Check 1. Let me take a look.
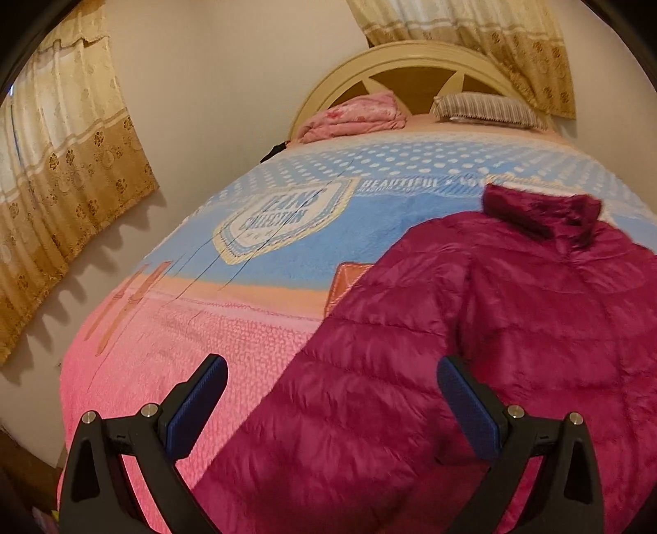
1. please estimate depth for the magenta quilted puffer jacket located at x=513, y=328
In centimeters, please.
15.0
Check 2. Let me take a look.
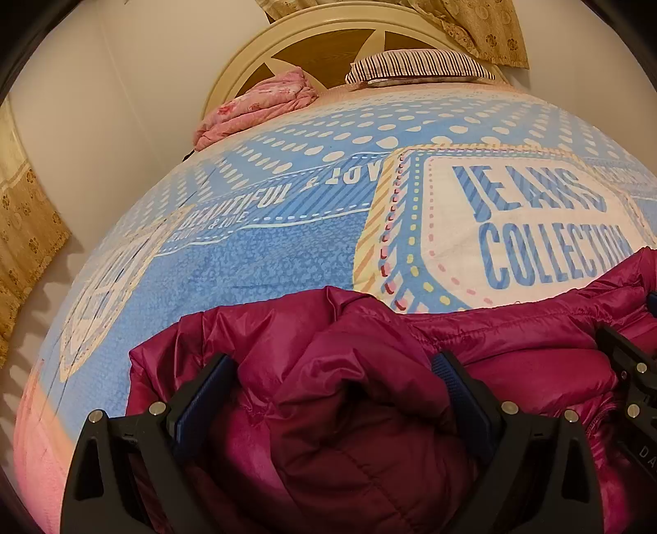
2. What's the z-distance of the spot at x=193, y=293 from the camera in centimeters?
18.9
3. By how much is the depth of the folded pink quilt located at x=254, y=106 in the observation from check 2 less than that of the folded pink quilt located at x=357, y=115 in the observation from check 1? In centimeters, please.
26.7
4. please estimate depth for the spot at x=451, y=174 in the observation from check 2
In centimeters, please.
20.2
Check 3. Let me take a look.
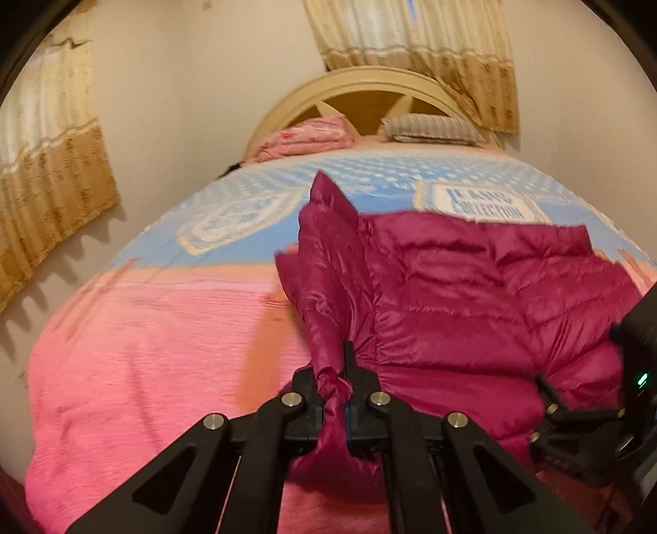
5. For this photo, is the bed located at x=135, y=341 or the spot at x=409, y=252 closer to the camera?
spot at x=409, y=252
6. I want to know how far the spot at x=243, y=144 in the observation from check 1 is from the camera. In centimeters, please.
187.8
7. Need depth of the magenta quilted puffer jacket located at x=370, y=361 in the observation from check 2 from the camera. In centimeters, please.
7.5
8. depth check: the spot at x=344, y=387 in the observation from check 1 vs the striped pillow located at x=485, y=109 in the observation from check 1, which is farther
striped pillow located at x=485, y=109 in the observation from check 1
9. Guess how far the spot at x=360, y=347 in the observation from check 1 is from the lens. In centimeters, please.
20.6
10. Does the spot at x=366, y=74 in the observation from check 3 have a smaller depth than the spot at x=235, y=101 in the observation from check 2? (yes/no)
no
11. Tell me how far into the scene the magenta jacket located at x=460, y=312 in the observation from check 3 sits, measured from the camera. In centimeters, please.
16.5
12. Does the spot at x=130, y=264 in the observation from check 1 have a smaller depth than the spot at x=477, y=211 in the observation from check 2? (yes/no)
no
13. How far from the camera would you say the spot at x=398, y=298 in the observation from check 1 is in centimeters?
22.1
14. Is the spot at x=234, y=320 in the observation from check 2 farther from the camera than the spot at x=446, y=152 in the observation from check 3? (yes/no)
no
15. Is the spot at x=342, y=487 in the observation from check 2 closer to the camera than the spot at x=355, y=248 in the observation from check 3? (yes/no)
yes
